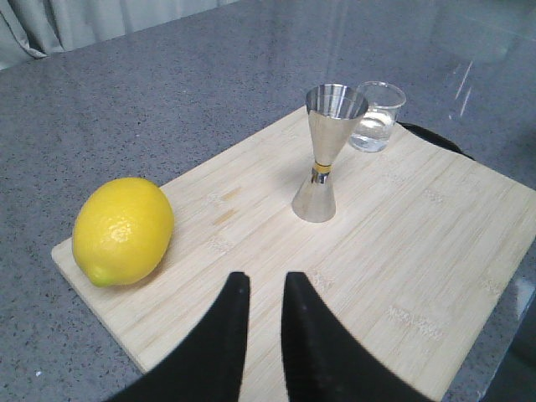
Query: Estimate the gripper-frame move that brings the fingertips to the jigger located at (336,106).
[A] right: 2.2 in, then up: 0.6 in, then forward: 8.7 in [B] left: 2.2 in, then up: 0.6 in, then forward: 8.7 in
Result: A
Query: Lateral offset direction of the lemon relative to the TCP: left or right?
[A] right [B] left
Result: B
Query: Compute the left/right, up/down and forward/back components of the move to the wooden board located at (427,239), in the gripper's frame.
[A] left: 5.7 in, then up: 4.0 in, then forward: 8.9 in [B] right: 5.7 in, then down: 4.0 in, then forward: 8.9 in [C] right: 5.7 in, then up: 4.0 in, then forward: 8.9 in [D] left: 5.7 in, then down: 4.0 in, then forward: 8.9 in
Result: B
